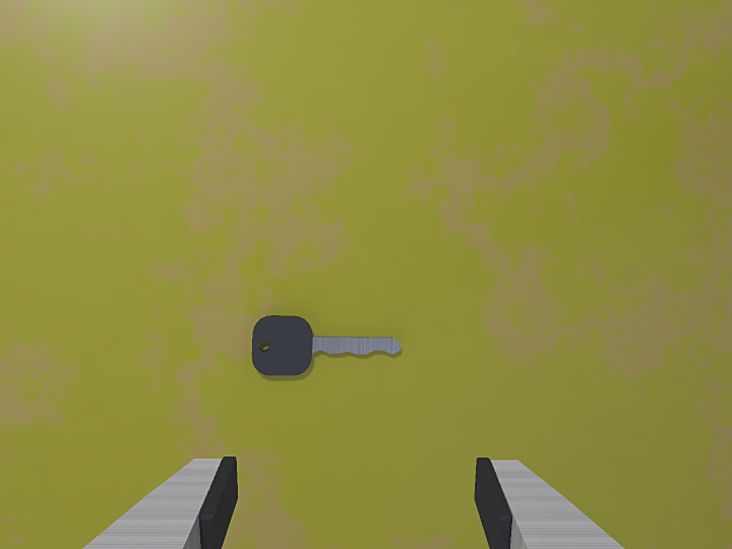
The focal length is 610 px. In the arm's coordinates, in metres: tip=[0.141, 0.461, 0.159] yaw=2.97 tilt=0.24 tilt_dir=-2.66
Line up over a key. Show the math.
Key: at (301, 345)
Where the gripper would land: (296, 343)
Offset right in the picture ≈ 0.001 m
Offset up in the picture ≈ -0.001 m
Picture right, in the arm's axes = (cos(yaw), sin(yaw)) = (cos(2.97), sin(2.97)) = (-0.985, 0.171)
Picture up, in the arm's axes = (-sin(yaw), cos(yaw)) = (-0.171, -0.985)
Move = offset right × picture right + offset up × picture up = 0.001 × (-0.985, 0.171) + (-0.001) × (-0.171, -0.985) = (-0.001, 0.001) m
Goal = tip + move = (0.141, 0.461) + (-0.001, 0.001) = (0.140, 0.462) m
Distance to move = √((-0.001)² + 0.001²) = 0.001 m
Lined up before moving (within 0.02 m)? 0.001 < 0.02, so yes
